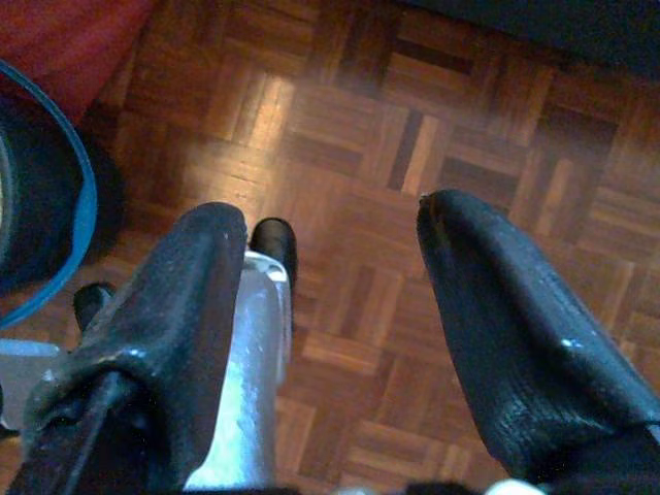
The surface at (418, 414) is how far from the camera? 0.703m
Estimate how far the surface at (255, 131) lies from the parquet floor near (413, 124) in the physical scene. 0.246m
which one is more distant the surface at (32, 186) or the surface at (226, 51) The surface at (226, 51)
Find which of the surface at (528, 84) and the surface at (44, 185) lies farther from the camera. The surface at (528, 84)
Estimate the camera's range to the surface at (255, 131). 0.644m
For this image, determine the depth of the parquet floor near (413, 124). 0.651m
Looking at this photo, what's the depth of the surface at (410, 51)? 0.637m
